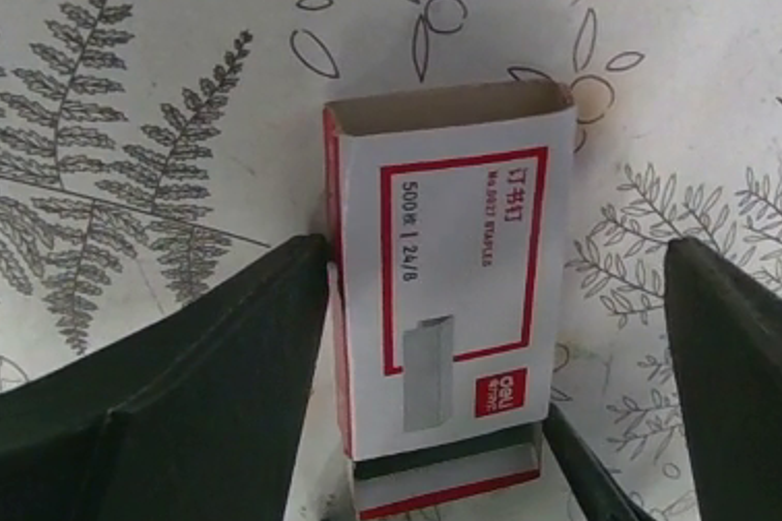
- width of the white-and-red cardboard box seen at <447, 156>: 0.039 m
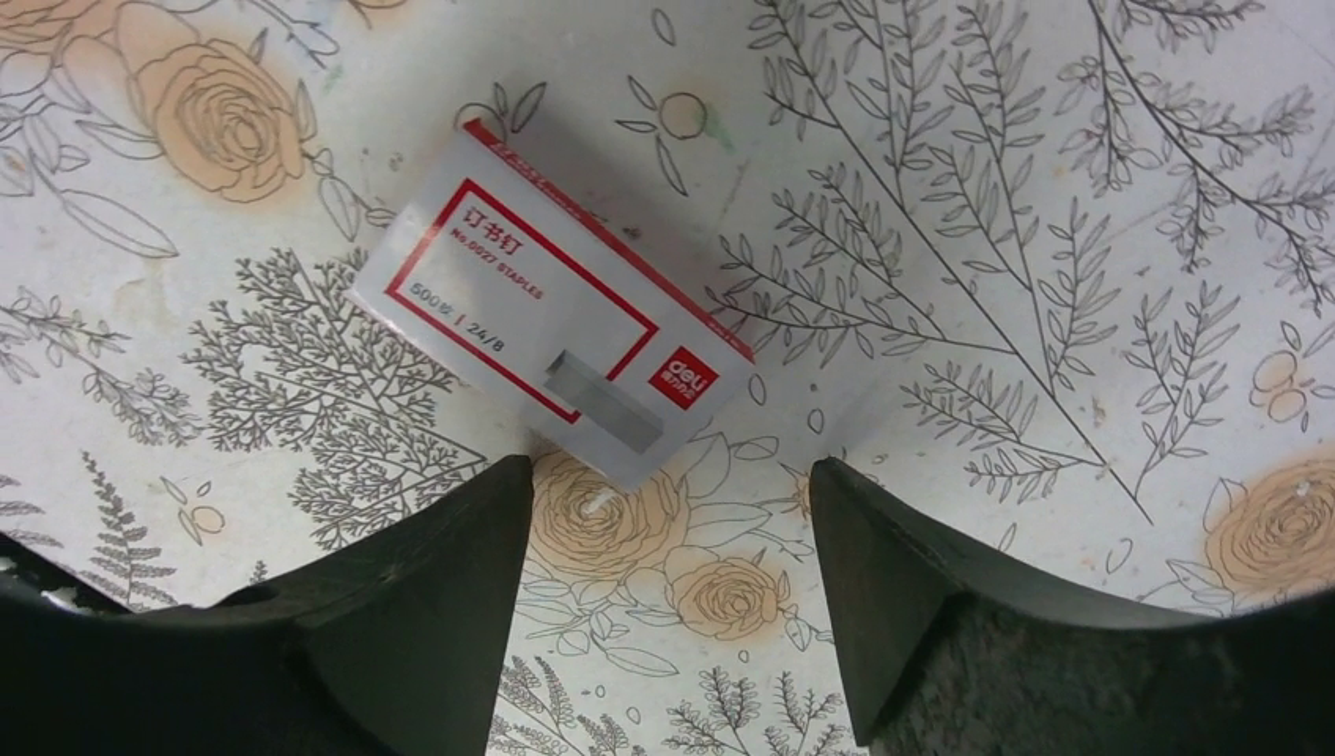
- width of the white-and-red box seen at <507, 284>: 0.039 m
